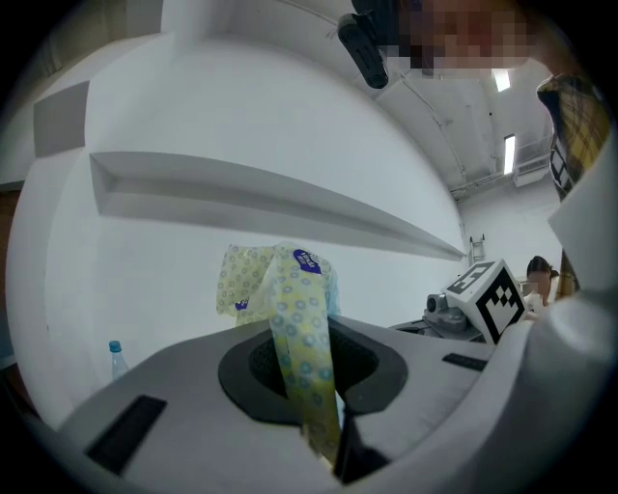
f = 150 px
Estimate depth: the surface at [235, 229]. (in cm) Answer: 46.3 centimetres
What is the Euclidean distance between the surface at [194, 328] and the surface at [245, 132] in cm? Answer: 62.3 centimetres
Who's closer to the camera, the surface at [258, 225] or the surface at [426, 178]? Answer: The surface at [258, 225]
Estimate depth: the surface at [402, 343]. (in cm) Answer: 6.2 centimetres
